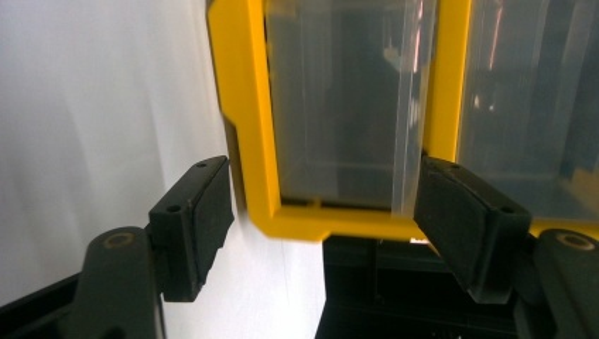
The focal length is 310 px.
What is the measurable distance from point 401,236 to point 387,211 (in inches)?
0.60

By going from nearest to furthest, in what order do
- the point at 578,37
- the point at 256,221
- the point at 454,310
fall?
the point at 578,37 → the point at 256,221 → the point at 454,310

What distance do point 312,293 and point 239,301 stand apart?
0.23m

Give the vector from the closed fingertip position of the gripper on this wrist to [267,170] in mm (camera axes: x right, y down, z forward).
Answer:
(-26, -6, 60)

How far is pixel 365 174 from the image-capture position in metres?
0.17

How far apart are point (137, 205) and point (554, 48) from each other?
18.3 cm

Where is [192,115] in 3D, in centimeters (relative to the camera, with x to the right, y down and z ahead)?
(-5.0, -2.6, 14.6)

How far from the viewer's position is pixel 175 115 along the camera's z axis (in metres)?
0.14

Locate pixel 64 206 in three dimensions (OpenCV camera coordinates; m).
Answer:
(-0.069, 0.011, 0.090)

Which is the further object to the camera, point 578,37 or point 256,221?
point 256,221

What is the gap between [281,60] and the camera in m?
0.16

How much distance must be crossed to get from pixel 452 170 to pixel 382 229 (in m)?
0.08

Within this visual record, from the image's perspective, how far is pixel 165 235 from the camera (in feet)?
0.22

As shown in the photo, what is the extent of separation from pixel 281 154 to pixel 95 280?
13.1cm

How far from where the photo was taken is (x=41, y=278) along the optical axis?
0.09 meters

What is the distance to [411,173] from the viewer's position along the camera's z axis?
15.1 cm

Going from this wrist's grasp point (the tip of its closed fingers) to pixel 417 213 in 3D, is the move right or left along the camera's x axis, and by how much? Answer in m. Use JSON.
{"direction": "right", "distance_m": 0.033}

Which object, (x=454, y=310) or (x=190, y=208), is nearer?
(x=190, y=208)

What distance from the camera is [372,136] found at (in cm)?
15.8

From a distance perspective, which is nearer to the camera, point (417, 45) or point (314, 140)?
point (417, 45)

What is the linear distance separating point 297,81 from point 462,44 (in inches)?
3.06

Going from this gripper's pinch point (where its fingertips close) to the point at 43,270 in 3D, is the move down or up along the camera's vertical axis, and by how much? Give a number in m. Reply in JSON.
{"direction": "down", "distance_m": 0.022}

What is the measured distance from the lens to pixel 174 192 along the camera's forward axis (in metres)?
0.07

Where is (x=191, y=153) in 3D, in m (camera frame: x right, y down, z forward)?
(-0.051, -0.008, 0.146)

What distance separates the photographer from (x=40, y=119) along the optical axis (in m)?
0.08

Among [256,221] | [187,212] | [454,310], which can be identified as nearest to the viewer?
[187,212]

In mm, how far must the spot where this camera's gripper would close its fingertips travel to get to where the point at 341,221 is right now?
63
